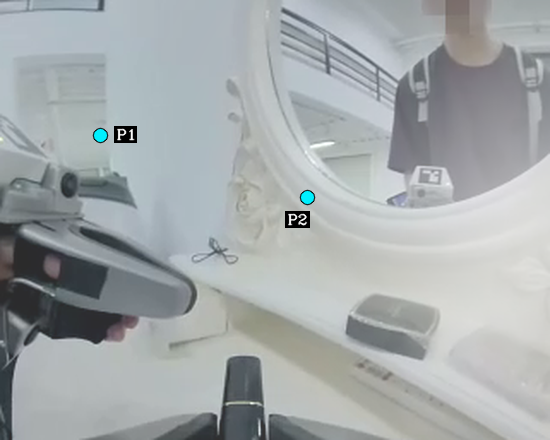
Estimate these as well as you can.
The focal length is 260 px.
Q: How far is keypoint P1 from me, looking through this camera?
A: It's roughly 106.1in from the lens.
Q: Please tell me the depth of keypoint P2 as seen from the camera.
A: Roughly 14.0in.
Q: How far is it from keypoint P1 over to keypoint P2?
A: About 128.8in, straight-line.
